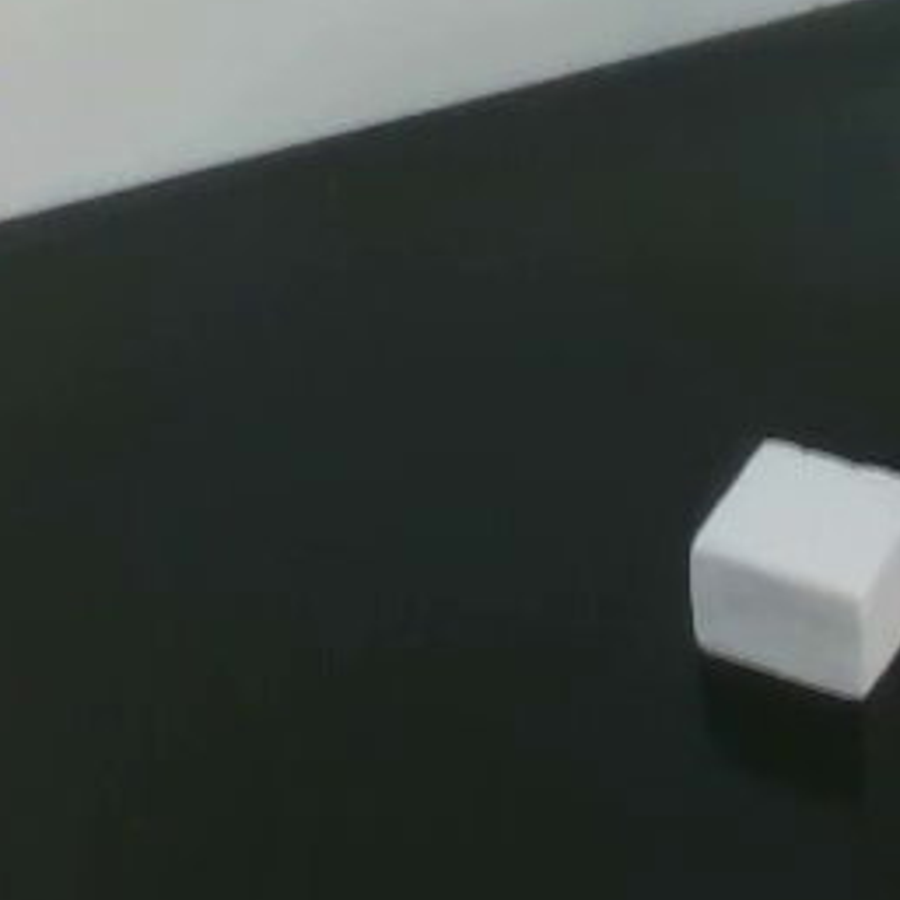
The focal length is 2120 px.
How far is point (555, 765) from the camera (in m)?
0.390
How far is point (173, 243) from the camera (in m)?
0.581
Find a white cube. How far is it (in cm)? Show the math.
Pixel: (814, 558)
Edge pixels: (778, 672), (845, 462)
Size in pixels = √((845 - 778)² + (672 - 462)²) = 220 px
True size ≈ 4.2 cm
Distance = focal length × true size / size in pixels = 2120 × 4.2 / 220 = 40.5 cm
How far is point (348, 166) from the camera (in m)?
0.608
